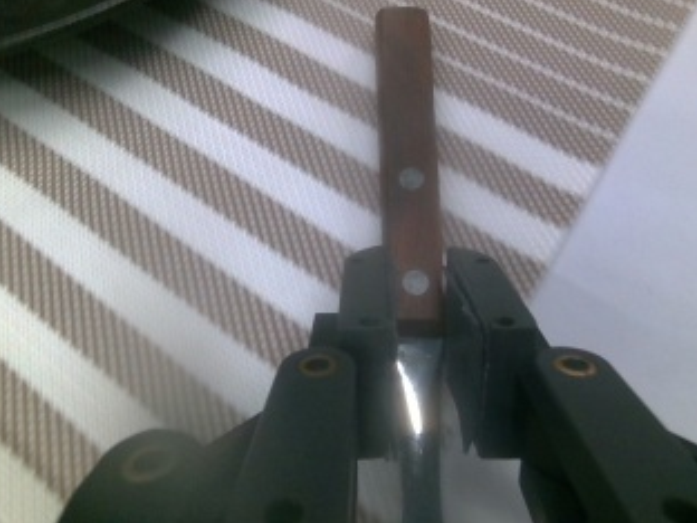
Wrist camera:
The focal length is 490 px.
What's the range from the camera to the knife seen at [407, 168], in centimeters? 9.9 centimeters
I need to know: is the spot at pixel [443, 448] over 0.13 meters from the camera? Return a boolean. false
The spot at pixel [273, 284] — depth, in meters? 0.115 meters
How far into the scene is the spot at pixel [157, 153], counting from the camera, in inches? 5.2 inches
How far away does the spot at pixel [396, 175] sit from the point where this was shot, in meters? 0.098 meters
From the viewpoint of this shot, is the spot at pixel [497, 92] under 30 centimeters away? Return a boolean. true
